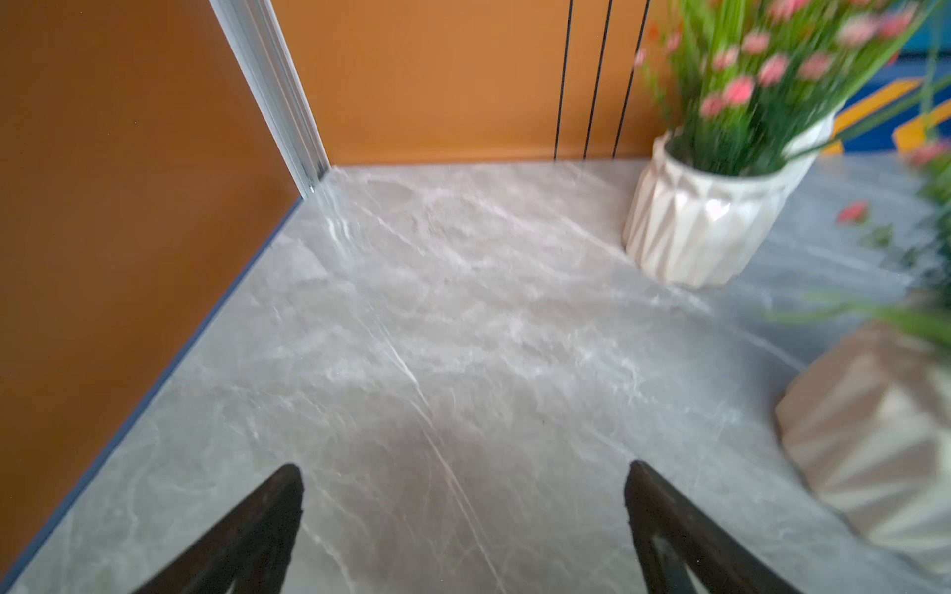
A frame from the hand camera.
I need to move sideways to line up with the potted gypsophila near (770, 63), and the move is 147 millimetres to the right.
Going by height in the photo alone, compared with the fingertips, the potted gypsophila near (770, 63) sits higher.
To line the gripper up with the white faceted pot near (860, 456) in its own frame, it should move 168 millimetres to the right and 35 millimetres down.
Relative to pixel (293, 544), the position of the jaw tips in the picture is higher.
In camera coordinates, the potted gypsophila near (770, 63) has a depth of 160 millimetres.
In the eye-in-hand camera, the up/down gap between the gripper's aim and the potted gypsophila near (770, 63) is 108 millimetres up.
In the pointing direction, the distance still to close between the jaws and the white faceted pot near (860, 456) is 34 millimetres.
